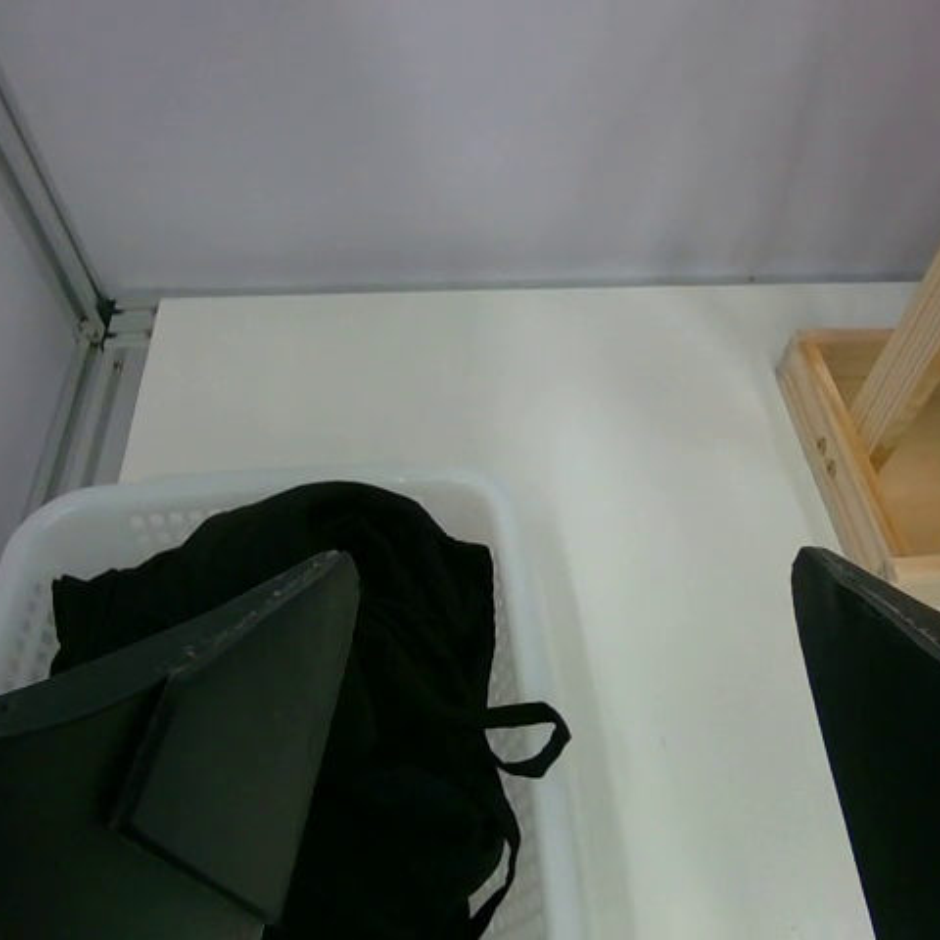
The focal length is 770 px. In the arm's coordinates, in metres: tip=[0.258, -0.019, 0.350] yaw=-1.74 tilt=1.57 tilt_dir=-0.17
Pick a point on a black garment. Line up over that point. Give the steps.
Black garment: pixel (410, 827)
Going straight down, the gripper lands at: (524, 870)
Offset right in the image ≈ -0.049 m
Offset up in the image ≈ 0.008 m
Image right, in the arm's axes = (cos(yaw), sin(yaw)) = (cos(-1.74), sin(-1.74)) = (-0.168, -0.986)
Image up, in the arm's axes = (-sin(yaw), cos(yaw)) = (0.986, -0.168)
Move = offset right × image right + offset up × image up = -0.049 × (-0.168, -0.986) + 0.008 × (0.986, -0.168) = (0.016, 0.047) m
New position = tip + move = (0.258, -0.019) + (0.016, 0.047) = (0.274, 0.028) m
Length of the move = √(0.016² + 0.047²) = 0.050 m
Lined up before the move (within 0.02 m)? 0.050 ≥ 0.02, so no
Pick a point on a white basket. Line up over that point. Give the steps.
White basket: pixel (96, 529)
Going straight down, the gripper lands at: (524, 870)
Offset right in the image ≈ -0.242 m
Offset up in the image ≈ 0.160 m
Image right, in the arm's axes = (cos(yaw), sin(yaw)) = (cos(-1.74), sin(-1.74)) = (-0.168, -0.986)
Image up, in the arm's axes = (-sin(yaw), cos(yaw)) = (0.986, -0.168)
Move = offset right × image right + offset up × image up = -0.242 × (-0.168, -0.986) + 0.160 × (0.986, -0.168) = (0.198, 0.212) m
New position = tip + move = (0.258, -0.019) + (0.198, 0.212) = (0.456, 0.193) m
Length of the move = √(0.198² + 0.212²) = 0.290 m
Lined up before the move (within 0.02 m)? 0.290 ≥ 0.02, so no
